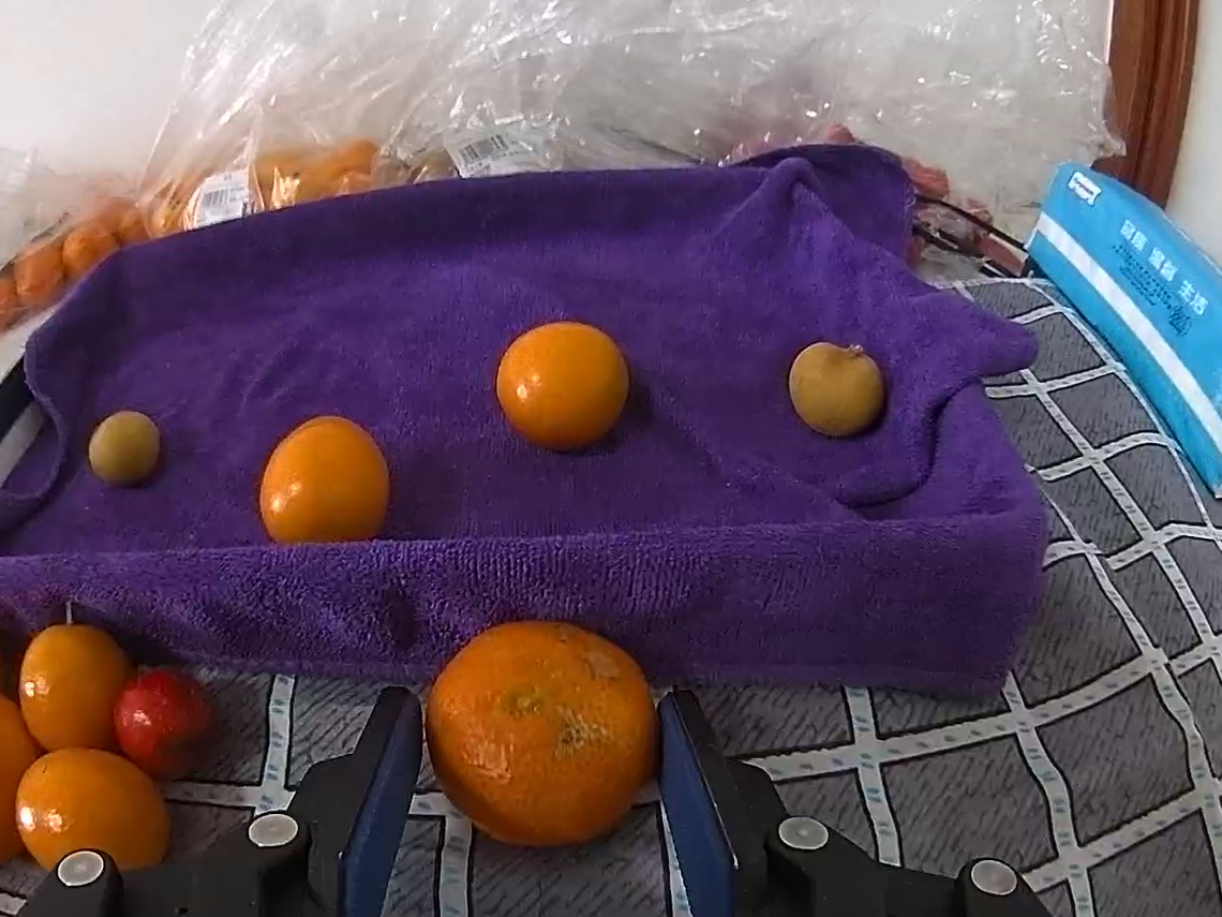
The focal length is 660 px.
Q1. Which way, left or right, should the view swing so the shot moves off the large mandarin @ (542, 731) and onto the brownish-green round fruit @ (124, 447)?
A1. left

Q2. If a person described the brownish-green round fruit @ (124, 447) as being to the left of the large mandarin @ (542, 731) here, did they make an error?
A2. no

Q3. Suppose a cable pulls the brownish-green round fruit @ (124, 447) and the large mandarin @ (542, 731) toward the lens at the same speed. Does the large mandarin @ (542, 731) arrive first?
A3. yes

